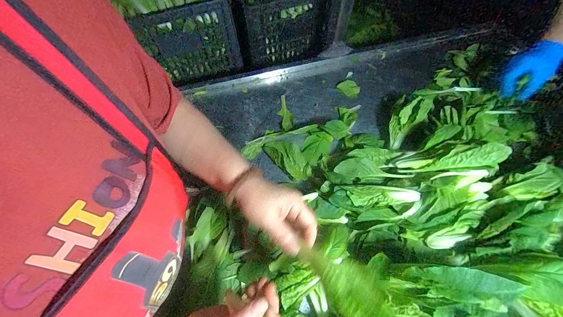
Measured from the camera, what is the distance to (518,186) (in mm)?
437

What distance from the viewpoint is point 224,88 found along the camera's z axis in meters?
0.667

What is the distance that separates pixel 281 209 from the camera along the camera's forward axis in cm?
31.2

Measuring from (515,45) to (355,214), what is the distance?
69.2cm

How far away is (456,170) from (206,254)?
46.9cm

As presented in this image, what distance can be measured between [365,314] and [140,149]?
0.268 meters

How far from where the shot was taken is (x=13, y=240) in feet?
0.512

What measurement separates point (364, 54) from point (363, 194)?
0.477 m

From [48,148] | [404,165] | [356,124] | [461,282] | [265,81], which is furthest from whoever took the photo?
[265,81]

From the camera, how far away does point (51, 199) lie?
0.170 metres

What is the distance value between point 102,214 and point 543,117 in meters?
0.804

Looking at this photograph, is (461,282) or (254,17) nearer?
(461,282)

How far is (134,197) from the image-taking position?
0.702ft

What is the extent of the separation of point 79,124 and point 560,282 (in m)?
0.515

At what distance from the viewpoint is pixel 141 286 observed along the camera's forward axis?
0.228 metres

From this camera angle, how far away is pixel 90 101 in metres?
0.189

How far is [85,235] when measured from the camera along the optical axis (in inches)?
7.44

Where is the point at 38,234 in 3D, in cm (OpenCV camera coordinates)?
(-17.0, 5.3, 16.6)

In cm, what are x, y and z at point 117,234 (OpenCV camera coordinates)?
(-14.0, 6.4, 20.3)

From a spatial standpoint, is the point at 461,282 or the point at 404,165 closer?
the point at 461,282

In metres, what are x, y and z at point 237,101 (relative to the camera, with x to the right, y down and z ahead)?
(-0.120, -0.155, 0.647)

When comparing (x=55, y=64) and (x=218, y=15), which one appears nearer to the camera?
(x=55, y=64)

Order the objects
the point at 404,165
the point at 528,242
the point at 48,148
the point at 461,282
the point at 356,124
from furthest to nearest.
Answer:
the point at 356,124
the point at 404,165
the point at 528,242
the point at 461,282
the point at 48,148
